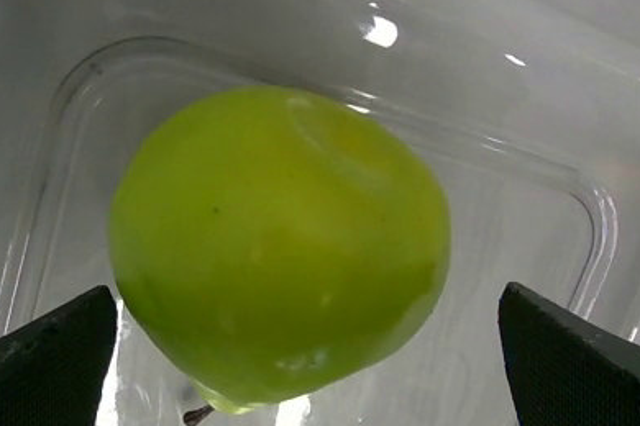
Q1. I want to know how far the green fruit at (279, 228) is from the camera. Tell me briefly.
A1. The green fruit at (279, 228) is at a depth of 11.5 cm.

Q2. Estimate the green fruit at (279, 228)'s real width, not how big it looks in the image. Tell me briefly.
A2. The width across the green fruit at (279, 228) works out to 6.6 cm.

